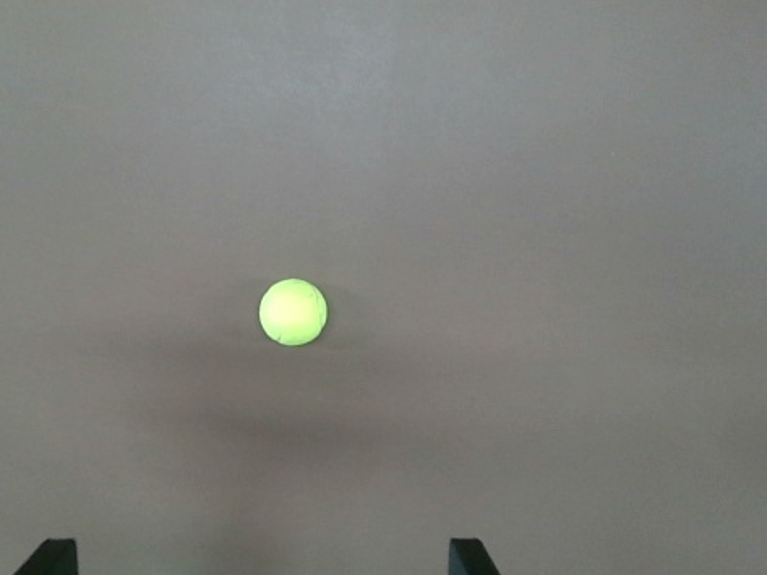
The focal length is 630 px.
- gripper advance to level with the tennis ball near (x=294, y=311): 44.3 centimetres.
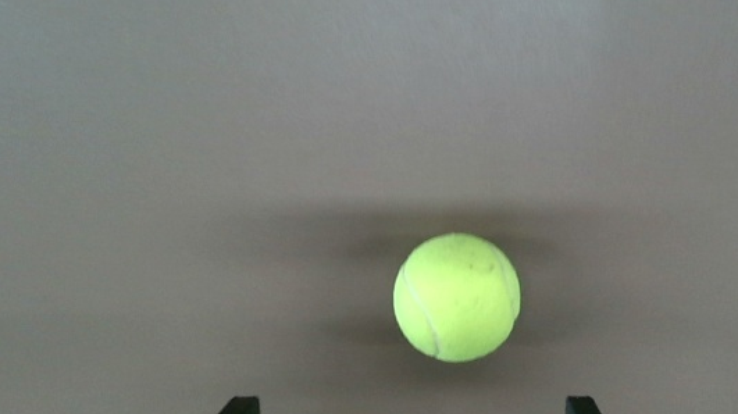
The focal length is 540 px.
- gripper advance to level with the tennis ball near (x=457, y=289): 10.3 centimetres.
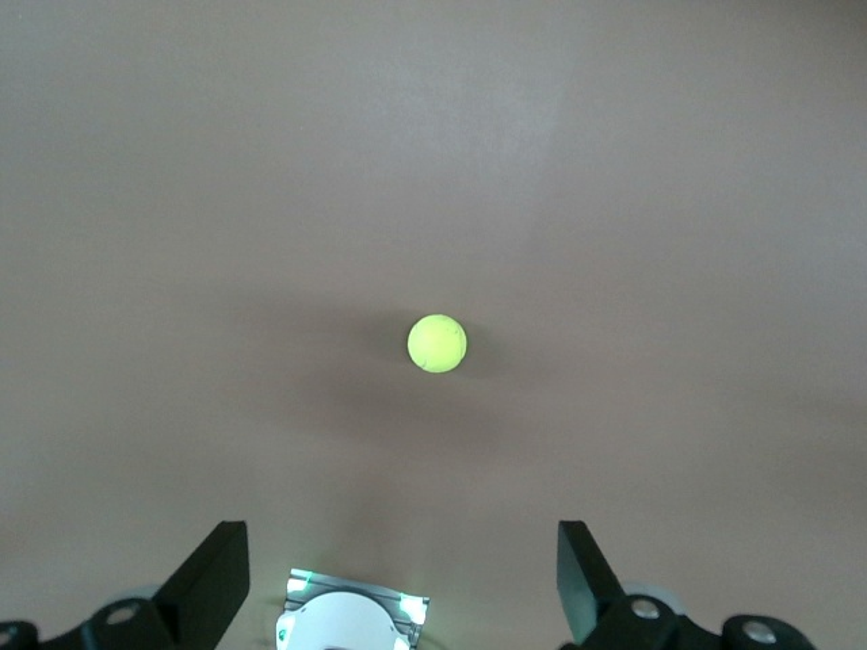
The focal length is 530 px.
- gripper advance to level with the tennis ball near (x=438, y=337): 41.7 centimetres.
